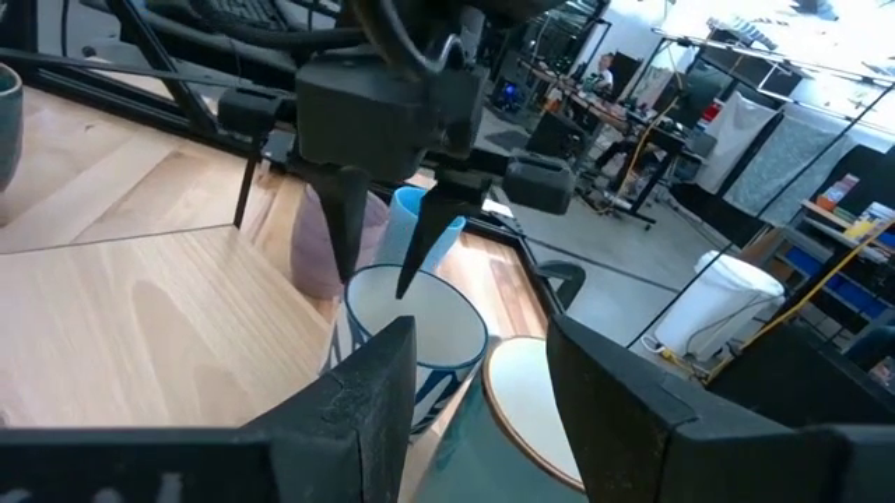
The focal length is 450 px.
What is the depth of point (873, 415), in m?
1.69
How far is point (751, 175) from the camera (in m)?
4.78
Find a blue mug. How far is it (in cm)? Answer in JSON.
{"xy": [409, 194], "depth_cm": 55.2}
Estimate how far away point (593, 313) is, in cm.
274.2
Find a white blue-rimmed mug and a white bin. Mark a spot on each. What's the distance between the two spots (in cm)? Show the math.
White blue-rimmed mug: at (452, 330), depth ~ 27.2 cm
White bin: at (734, 291), depth ~ 237.9 cm
Difference across the image ~ 154.9 cm
Depth difference = 237.9 - 27.2 = 210.7 cm
Distance = sqrt(difference across the image**2 + depth difference**2) = sqrt(154.9**2 + 210.7**2) = 261.5 cm
